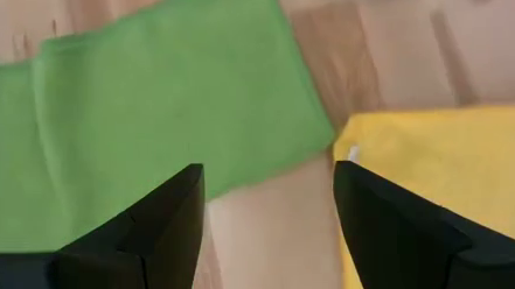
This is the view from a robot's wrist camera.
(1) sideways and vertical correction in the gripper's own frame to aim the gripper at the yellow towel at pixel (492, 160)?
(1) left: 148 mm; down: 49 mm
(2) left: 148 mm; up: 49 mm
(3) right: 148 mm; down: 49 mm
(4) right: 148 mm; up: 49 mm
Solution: (3) right: 148 mm; down: 49 mm
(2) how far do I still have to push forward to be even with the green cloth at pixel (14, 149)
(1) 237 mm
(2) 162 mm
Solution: (2) 162 mm
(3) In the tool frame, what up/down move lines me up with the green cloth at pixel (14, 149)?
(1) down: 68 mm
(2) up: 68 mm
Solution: (1) down: 68 mm
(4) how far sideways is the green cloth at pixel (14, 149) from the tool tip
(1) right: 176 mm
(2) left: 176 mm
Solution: (2) left: 176 mm
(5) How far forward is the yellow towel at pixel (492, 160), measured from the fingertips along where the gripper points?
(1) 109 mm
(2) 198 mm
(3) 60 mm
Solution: (1) 109 mm
